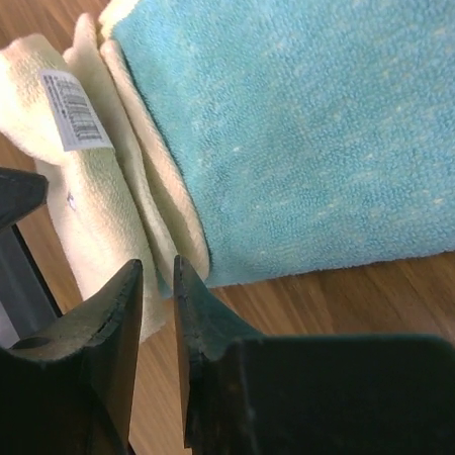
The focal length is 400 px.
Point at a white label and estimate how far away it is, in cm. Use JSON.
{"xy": [81, 130], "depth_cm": 16.1}
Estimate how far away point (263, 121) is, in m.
0.137
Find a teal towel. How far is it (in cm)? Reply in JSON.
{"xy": [319, 101], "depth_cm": 12.1}
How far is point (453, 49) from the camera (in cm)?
9.4
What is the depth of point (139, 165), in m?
0.176
